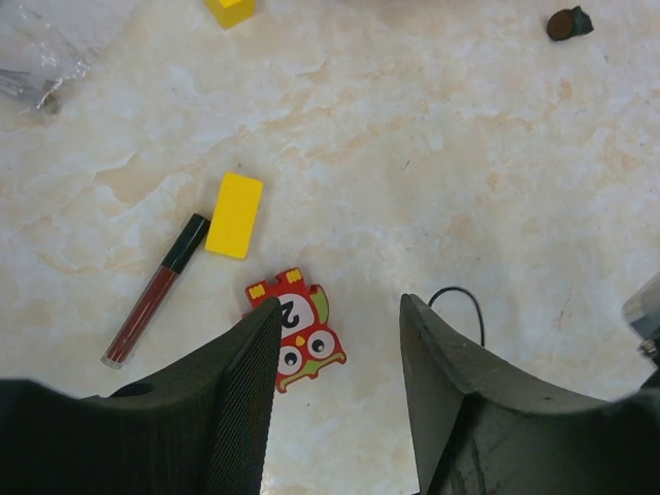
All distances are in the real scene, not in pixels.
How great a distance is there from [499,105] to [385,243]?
0.500 feet

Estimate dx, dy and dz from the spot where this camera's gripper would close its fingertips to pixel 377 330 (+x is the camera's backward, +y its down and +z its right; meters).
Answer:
(-0.163, 0.039, 0.030)

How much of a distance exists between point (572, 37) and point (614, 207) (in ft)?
0.500

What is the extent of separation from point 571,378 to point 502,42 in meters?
0.277

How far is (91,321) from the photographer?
27.2 centimetres

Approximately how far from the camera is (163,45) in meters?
0.299

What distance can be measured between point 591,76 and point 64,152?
416mm

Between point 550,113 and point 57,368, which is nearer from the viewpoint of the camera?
point 57,368

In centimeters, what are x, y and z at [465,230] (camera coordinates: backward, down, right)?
(-33.6, -1.3, 10.3)

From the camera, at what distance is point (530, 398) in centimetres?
6.6

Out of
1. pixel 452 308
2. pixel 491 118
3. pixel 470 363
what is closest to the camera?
pixel 470 363

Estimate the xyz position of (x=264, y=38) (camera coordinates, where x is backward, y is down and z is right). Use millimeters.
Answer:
(-316, -148, -46)

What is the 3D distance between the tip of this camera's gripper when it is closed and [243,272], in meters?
0.158

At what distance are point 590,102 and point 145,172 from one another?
14.30 inches

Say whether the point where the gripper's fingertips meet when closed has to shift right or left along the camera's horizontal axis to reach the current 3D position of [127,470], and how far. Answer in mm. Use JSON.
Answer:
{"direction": "left", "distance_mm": 25}

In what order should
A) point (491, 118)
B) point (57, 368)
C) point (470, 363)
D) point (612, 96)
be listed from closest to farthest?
point (470, 363), point (57, 368), point (491, 118), point (612, 96)

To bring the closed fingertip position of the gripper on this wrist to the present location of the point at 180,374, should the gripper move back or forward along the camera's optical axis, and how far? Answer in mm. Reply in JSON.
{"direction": "back", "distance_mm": 66}

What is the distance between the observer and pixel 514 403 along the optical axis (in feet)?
0.203

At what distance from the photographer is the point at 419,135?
13.23 inches

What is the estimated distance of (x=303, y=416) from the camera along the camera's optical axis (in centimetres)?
29.5

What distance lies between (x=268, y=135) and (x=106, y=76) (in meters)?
0.109

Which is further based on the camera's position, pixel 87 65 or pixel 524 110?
pixel 524 110

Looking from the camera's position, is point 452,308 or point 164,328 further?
point 452,308

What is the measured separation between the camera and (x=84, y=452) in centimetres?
4.0

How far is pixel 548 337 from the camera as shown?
1.125 ft

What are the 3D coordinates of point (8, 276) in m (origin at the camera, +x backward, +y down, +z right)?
(-0.265, 0.017, -0.189)

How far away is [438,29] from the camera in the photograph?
0.350 meters
